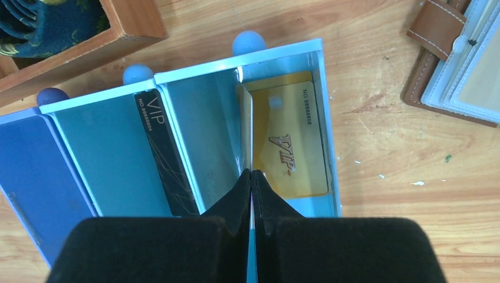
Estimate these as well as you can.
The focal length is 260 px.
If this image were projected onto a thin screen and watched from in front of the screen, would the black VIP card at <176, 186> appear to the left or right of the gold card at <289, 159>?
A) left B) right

A)

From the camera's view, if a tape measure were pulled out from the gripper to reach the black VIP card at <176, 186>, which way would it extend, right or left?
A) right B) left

B)

